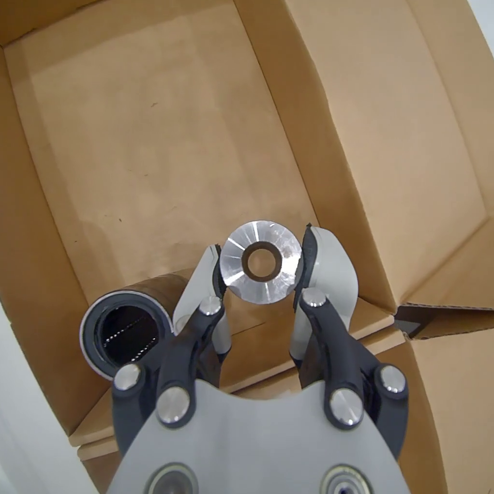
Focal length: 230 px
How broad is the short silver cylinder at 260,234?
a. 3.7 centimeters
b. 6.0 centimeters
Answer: a. 3.7 centimeters
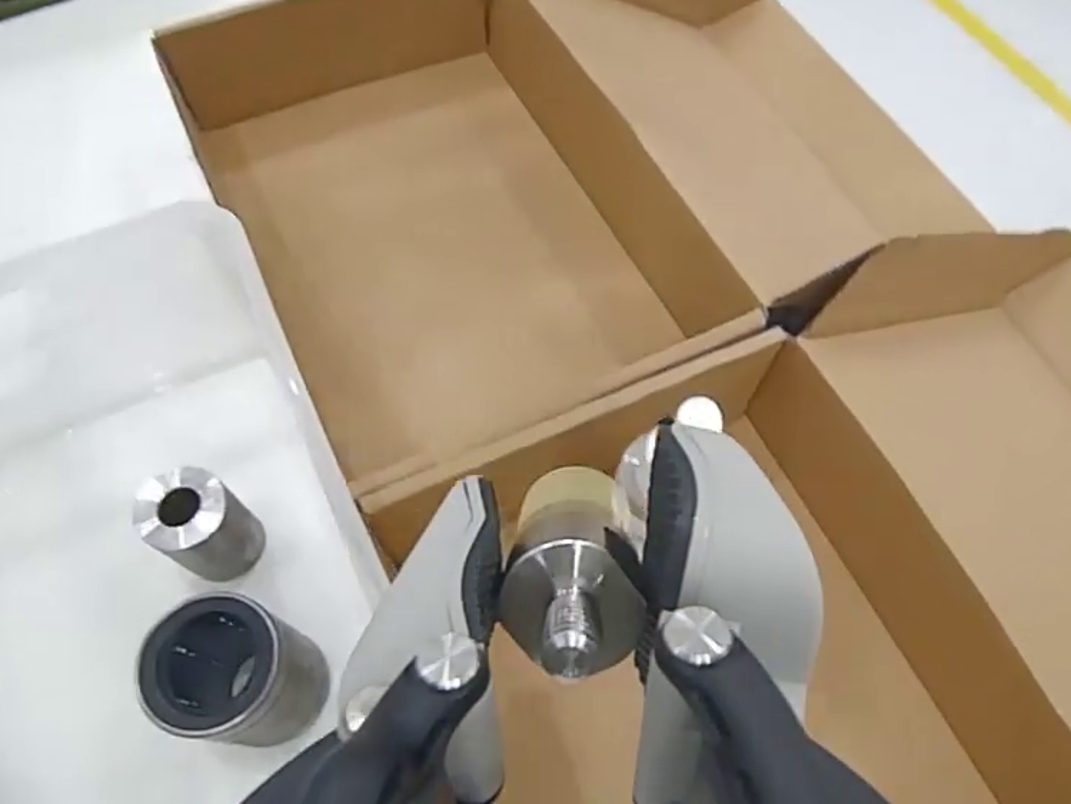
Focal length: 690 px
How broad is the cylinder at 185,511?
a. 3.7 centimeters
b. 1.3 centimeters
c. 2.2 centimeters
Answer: a. 3.7 centimeters
